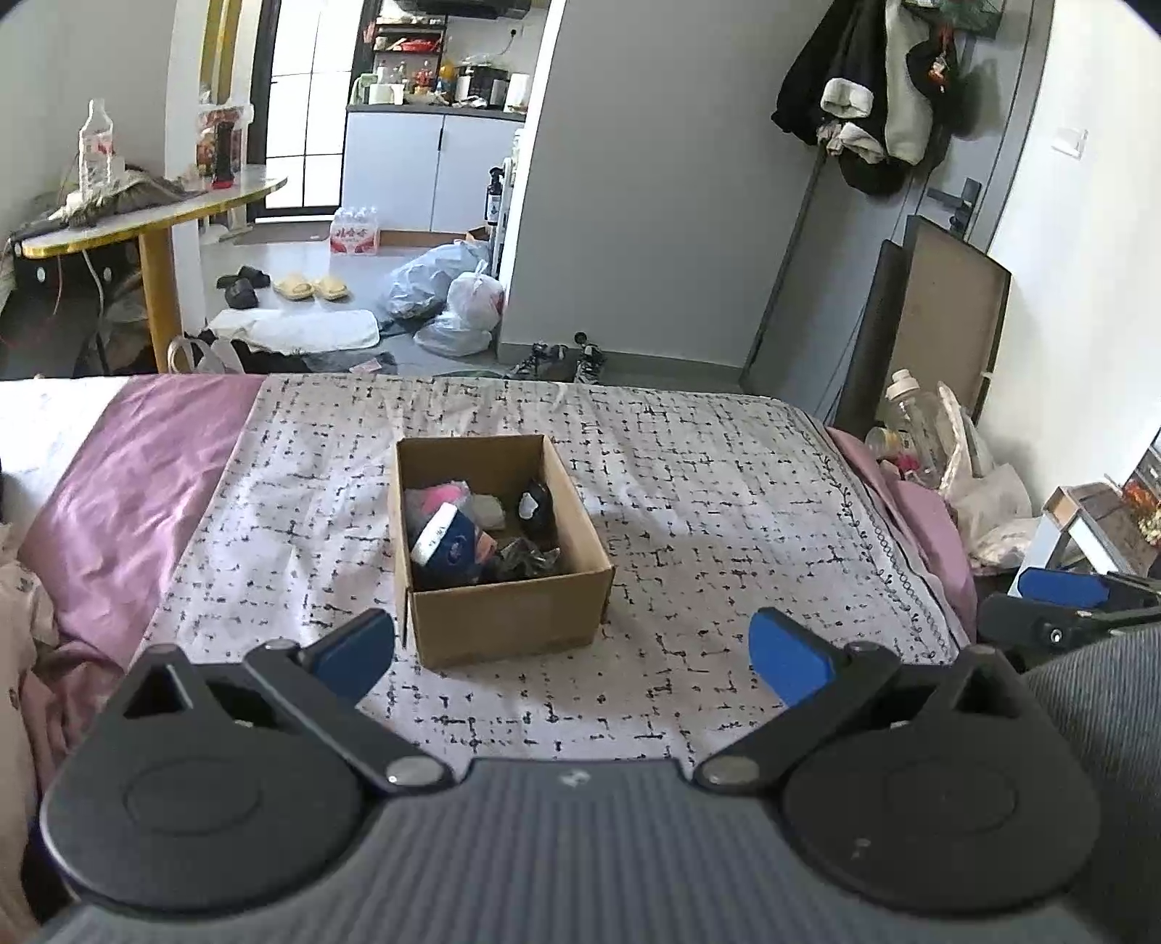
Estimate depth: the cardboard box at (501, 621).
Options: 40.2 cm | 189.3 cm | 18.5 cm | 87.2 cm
40.2 cm
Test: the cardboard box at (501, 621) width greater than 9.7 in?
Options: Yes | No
No
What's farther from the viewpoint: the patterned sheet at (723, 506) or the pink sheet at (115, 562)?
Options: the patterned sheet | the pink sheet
the patterned sheet
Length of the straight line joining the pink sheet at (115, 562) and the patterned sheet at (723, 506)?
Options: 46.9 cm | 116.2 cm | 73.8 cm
73.8 cm
